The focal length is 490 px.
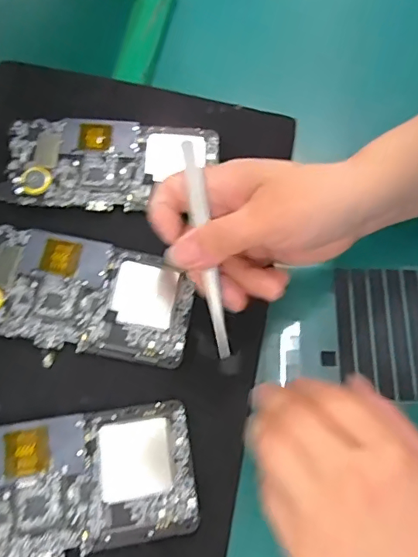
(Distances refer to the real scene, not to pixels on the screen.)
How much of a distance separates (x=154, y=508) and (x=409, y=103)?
53.9 centimetres

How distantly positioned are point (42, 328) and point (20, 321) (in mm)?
15

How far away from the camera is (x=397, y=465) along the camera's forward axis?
0.218m

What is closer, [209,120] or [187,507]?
[187,507]

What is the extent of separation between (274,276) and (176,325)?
0.080 meters

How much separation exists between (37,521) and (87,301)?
0.129m

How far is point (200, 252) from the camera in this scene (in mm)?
263

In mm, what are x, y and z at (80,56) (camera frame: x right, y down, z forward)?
(-115, -198, 424)

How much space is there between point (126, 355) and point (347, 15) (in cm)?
45.9

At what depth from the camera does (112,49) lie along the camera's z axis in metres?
0.432

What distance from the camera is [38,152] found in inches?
13.91

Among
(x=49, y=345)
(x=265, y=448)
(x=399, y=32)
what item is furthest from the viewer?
(x=399, y=32)

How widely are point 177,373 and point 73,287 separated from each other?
0.089 metres

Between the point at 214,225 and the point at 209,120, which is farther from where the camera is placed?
the point at 209,120

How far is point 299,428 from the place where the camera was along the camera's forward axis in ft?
0.802

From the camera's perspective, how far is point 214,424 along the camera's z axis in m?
0.306

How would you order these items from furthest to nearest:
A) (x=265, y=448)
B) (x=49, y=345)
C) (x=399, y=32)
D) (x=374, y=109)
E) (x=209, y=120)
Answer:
(x=374, y=109) > (x=399, y=32) > (x=209, y=120) > (x=49, y=345) > (x=265, y=448)

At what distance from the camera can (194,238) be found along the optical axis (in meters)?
0.263

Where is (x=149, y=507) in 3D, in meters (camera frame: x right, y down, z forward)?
(-0.034, 0.131, 0.286)

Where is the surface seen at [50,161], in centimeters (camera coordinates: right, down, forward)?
(-11.5, -8.5, 35.0)

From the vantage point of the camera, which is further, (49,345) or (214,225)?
(49,345)

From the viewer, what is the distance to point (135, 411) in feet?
0.994

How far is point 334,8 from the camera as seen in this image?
53.7 centimetres
